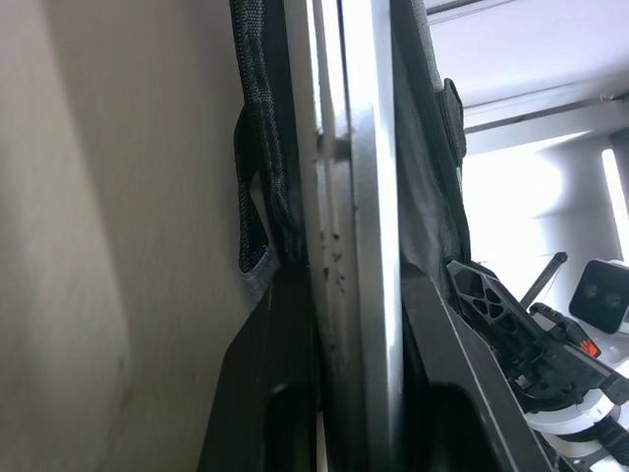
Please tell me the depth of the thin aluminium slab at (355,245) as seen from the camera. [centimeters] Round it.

6 cm.

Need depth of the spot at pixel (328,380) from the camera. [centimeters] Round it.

6 cm.

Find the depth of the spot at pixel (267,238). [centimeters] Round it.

10 cm.

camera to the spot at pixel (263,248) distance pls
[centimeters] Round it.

10 cm.

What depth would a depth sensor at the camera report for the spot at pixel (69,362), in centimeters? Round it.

7 cm.

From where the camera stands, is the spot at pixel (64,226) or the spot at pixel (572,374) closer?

The spot at pixel (64,226).

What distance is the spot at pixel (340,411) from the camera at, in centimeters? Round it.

6 cm.

